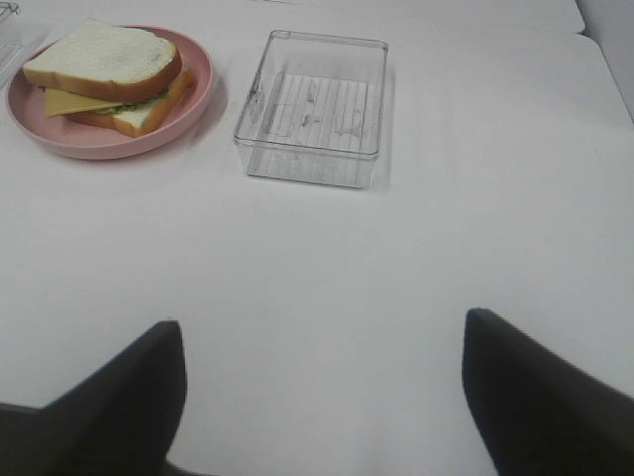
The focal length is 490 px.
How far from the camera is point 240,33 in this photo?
2.095ft

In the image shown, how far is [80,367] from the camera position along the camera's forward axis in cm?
35.4

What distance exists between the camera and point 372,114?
0.547 m

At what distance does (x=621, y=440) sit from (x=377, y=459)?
0.287 meters

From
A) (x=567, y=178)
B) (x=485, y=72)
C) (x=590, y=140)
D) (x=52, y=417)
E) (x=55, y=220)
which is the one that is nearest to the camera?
(x=52, y=417)

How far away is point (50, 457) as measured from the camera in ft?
0.218

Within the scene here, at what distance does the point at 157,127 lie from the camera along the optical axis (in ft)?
1.668

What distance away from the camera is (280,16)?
2.195 feet

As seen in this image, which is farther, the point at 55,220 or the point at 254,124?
the point at 254,124

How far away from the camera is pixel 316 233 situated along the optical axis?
1.442 feet

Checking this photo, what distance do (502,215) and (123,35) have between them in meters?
0.424

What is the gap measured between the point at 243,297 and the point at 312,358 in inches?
2.96

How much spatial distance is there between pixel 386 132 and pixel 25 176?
1.169ft

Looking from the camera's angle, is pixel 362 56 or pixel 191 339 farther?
pixel 362 56

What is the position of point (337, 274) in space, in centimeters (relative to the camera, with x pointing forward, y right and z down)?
(41.2, 1.6, 4.5)

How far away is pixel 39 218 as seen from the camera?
0.436 m

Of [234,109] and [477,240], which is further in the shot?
[234,109]

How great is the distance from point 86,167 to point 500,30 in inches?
21.40

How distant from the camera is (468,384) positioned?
11.8 centimetres

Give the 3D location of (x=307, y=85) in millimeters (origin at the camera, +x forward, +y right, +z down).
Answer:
(574, -12, -155)

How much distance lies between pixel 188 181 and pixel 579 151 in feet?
1.315

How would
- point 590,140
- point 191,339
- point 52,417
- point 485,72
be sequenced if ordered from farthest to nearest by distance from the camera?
point 485,72
point 590,140
point 191,339
point 52,417

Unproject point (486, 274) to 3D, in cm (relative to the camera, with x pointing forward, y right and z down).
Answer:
(41.9, 14.3, 4.5)
